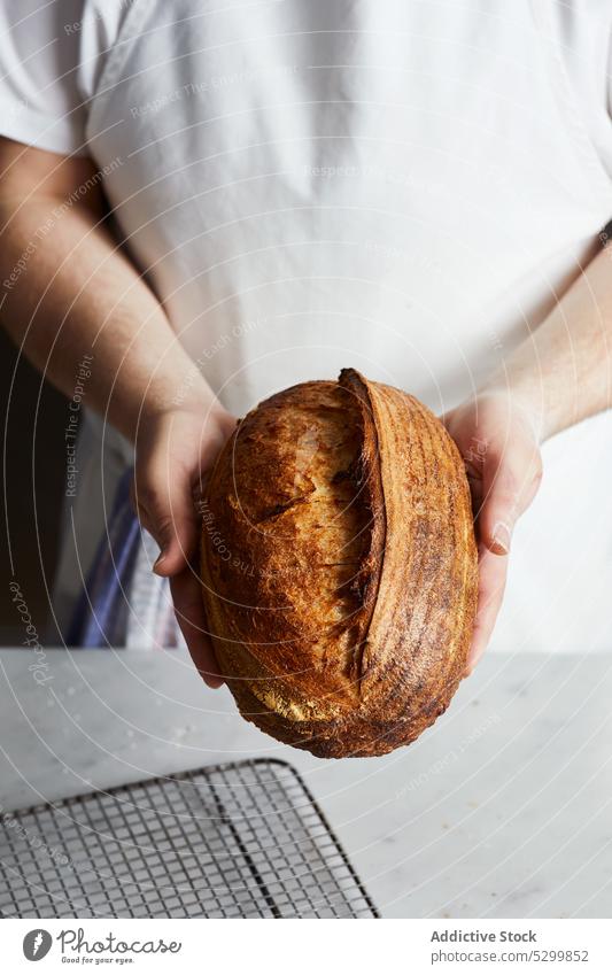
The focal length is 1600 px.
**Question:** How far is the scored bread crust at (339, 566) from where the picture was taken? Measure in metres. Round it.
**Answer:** 0.88 metres.

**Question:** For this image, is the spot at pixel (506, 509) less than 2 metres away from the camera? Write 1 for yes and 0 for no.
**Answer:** 1

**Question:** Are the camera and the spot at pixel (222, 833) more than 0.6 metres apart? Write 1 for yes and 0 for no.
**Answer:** 1

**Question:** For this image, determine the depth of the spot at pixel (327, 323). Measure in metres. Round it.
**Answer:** 1.18 metres.

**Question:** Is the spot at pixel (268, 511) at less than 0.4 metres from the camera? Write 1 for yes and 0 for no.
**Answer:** 0

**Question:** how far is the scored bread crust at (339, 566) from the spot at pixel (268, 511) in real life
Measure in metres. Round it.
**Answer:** 0.05 metres.

